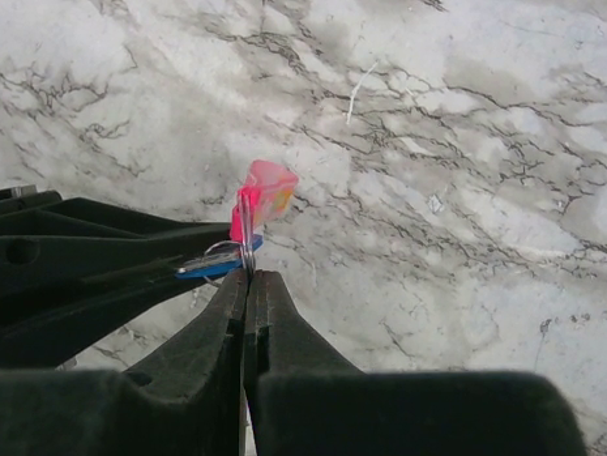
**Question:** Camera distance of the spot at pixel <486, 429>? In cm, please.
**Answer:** I'd say 3.3 cm.

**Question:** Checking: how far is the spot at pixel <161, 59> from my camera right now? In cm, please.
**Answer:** The spot at pixel <161, 59> sits about 32.0 cm away.

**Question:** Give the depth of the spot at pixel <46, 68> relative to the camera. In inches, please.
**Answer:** I'd estimate 12.8 in.

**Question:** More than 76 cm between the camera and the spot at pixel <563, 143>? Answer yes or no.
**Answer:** no

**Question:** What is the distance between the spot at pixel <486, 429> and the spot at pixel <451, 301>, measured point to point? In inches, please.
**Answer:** Just about 11.8 in.

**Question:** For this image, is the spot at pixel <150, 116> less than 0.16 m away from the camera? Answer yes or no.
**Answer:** no

